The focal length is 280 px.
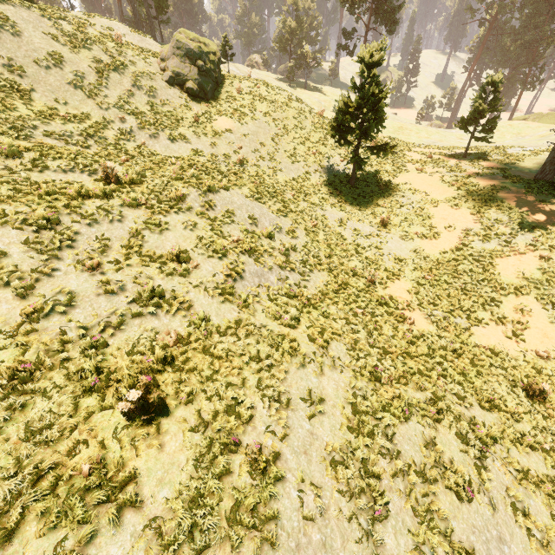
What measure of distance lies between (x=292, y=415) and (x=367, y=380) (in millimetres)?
2897

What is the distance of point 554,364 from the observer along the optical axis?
11250mm

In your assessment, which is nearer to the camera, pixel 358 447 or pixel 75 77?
pixel 358 447

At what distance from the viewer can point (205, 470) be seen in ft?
15.3

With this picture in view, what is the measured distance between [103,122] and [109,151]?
8.97ft

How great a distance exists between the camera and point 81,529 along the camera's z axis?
3.70 m

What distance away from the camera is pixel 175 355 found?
20.6 ft

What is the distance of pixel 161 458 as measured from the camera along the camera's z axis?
4.57 meters

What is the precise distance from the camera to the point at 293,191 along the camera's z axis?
19.1 m

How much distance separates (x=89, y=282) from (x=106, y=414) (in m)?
3.55

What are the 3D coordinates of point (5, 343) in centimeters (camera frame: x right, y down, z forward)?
(-525, 128, 536)

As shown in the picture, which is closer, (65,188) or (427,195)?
(65,188)

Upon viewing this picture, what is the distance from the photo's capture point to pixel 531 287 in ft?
44.2

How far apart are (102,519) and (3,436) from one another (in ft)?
6.63

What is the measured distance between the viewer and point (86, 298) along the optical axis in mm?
6594

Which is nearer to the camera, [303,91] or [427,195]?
[427,195]

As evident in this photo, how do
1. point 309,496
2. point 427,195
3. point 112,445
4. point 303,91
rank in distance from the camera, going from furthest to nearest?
point 303,91, point 427,195, point 309,496, point 112,445

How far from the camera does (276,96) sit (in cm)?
2408

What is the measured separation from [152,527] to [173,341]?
132 inches

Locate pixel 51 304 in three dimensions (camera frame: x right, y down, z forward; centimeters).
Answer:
(-496, 60, 610)

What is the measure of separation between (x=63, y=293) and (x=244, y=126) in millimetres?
18356

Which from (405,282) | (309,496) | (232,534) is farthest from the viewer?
(405,282)

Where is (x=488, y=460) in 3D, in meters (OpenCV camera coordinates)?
(5.80, 5.01, 7.62)
